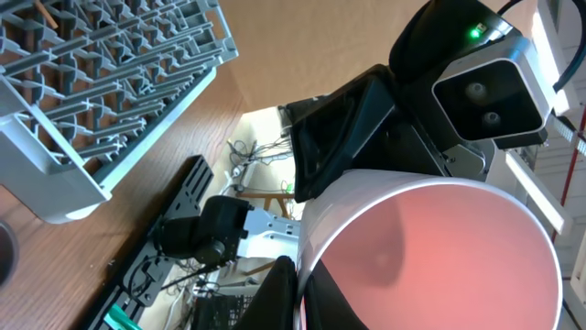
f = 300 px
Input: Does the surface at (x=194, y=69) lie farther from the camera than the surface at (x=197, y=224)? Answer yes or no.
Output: yes
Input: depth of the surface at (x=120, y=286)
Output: 0.391 m
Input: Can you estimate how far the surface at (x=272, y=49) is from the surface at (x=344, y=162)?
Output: 0.764 m
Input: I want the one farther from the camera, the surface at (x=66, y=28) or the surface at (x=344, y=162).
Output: the surface at (x=66, y=28)
